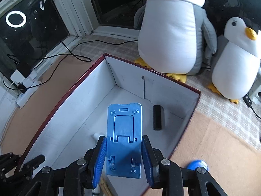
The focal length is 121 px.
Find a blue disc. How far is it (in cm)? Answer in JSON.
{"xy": [197, 164], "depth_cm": 17.7}
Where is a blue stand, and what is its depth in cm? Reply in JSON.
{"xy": [124, 140], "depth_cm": 11.5}
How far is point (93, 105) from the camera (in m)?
0.27
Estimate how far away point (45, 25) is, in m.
0.35
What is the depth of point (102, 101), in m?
0.29
